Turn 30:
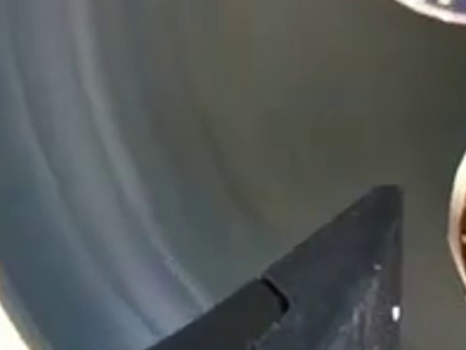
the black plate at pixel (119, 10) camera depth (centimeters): 10.4
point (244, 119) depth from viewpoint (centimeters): 11.0
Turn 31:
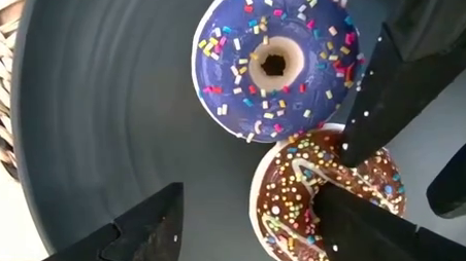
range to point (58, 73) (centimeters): 8.9
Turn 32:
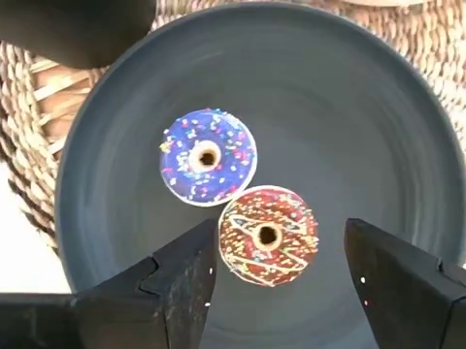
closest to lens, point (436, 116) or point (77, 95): point (436, 116)
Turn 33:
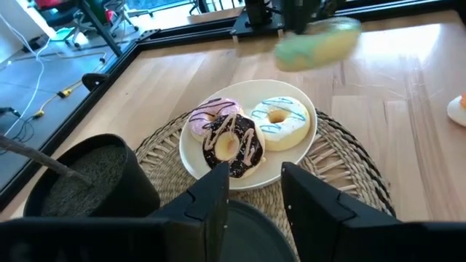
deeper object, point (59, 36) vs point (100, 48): point (59, 36)
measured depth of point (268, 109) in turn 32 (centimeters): 16.9
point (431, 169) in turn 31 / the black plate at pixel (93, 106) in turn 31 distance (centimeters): 11.3
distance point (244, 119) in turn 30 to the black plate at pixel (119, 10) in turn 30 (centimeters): 2.2
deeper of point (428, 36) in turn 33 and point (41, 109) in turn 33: point (41, 109) in turn 33
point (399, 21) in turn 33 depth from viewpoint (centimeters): 43.6
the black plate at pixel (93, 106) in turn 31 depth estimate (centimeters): 9.6
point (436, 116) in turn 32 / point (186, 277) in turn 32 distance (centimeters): 14.2
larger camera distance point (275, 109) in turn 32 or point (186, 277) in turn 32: point (275, 109) in turn 32
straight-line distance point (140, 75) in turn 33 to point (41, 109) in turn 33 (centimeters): 298.1
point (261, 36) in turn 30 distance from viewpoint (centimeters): 10.7
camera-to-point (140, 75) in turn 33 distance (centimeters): 59.5
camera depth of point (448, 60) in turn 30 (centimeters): 10.6
